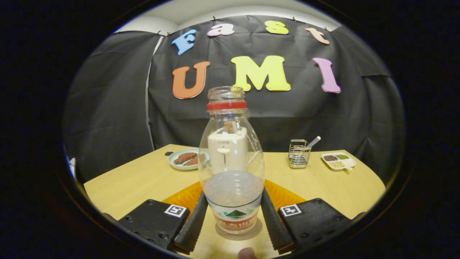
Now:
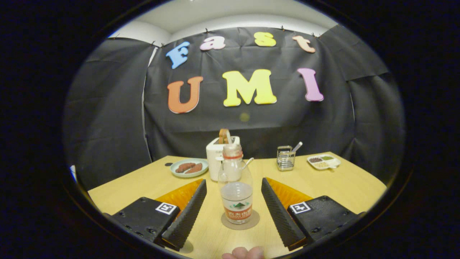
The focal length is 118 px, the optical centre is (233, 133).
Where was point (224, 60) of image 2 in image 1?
[233, 46]
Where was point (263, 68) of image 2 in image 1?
[275, 54]
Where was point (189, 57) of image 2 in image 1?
[195, 43]
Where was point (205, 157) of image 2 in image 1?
[207, 147]
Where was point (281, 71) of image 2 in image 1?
[295, 58]
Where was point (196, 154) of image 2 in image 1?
[200, 143]
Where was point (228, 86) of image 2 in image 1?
[237, 71]
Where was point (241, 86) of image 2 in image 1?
[252, 71]
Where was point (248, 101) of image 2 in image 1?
[259, 87]
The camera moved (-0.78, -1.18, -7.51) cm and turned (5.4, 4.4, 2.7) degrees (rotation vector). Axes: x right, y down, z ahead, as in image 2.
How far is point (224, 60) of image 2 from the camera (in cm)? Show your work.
In image 1: (233, 46)
Lens distortion: too large to triangulate
Estimated depth ≈ 73.5 cm
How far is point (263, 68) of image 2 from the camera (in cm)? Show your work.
In image 1: (275, 54)
Lens distortion: too large to triangulate
Estimated depth ≈ 68.5 cm
